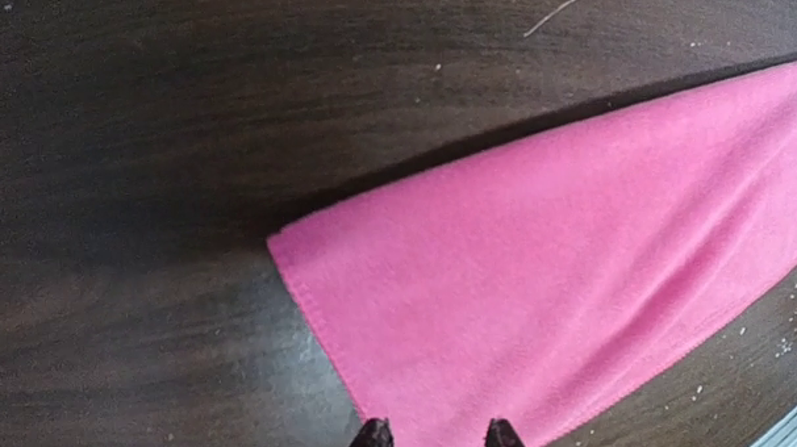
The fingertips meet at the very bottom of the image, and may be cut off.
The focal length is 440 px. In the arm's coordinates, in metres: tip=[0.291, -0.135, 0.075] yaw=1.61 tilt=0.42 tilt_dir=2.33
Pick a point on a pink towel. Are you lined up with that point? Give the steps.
Pink towel: pixel (521, 282)
Going straight down, the gripper lands at: (380, 333)
Error right in the picture ≈ 0.056 m
Error up in the picture ≈ 0.014 m
Picture right, in the arm's axes = (cos(yaw), sin(yaw)) = (cos(1.61), sin(1.61)) = (-0.039, 0.999)
Picture up, in the arm's axes = (-sin(yaw), cos(yaw)) = (-0.999, -0.039)
Move = error right × picture right + error up × picture up = 0.056 × (-0.039, 0.999) + 0.014 × (-0.999, -0.039) = (-0.016, 0.055) m
New position = tip + move = (0.291, -0.135) + (-0.016, 0.055) = (0.275, -0.080) m
Length of the move = √((-0.016)² + 0.055²) = 0.057 m
Lined up (within 0.02 m)? 0.057 ≥ 0.02, so no
